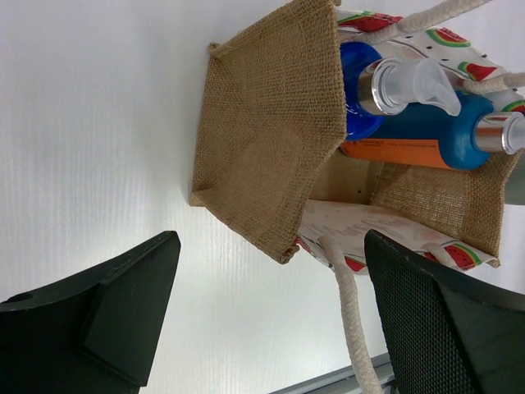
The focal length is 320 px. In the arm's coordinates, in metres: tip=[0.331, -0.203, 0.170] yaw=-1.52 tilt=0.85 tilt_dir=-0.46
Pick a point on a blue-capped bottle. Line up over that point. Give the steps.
Blue-capped bottle: at (381, 85)
Spot straight below the gripper: (194, 200)
Error right in the image ~ 0.056 m
Error up in the image ~ 0.070 m
Image right, in the arm's axes = (cos(yaw), sin(yaw)) = (cos(-1.52), sin(-1.52)) = (0.051, -0.999)
Image up, in the arm's axes = (-sin(yaw), cos(yaw)) = (0.999, 0.051)
Move = error right * image right + error up * image up = 0.056 * (0.051, -0.999) + 0.070 * (0.999, 0.051) = (0.073, -0.052) m
Goal = tip + move = (0.331, -0.203) + (0.073, -0.052) = (0.404, -0.255) m
Distance to move = sqrt(0.073**2 + (-0.052)**2) = 0.090 m
Lined up before moving (within 0.02 m)? 0.090 >= 0.02, so no
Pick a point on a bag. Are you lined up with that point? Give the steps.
Bag: at (272, 129)
Spot straight below the gripper: (194, 200)
Error right in the image ~ 0.038 m
Error up in the image ~ 0.053 m
Image right, in the arm's axes = (cos(yaw), sin(yaw)) = (cos(-1.52), sin(-1.52)) = (0.051, -0.999)
Image up, in the arm's axes = (-sin(yaw), cos(yaw)) = (0.999, 0.051)
Move = error right * image right + error up * image up = 0.038 * (0.051, -0.999) + 0.053 * (0.999, 0.051) = (0.055, -0.035) m
Goal = tip + move = (0.331, -0.203) + (0.055, -0.035) = (0.386, -0.238) m
Distance to move = sqrt(0.055**2 + (-0.035)**2) = 0.065 m
Lined up (within 0.02 m)? 0.065 >= 0.02, so no
